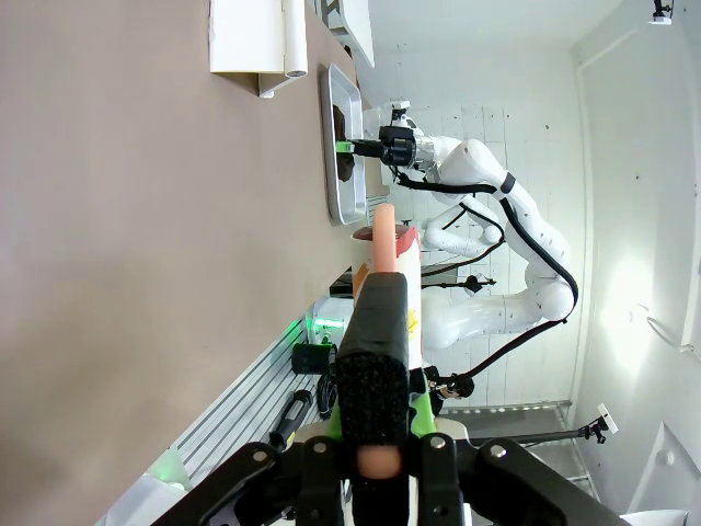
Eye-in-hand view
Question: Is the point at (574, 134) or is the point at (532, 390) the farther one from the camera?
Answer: The point at (532, 390)

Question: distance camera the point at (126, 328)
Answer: About 0.26 m

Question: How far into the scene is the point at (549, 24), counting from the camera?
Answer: About 2.71 m

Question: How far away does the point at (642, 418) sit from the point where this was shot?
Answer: About 2.36 m

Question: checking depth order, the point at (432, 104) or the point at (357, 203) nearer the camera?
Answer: The point at (357, 203)

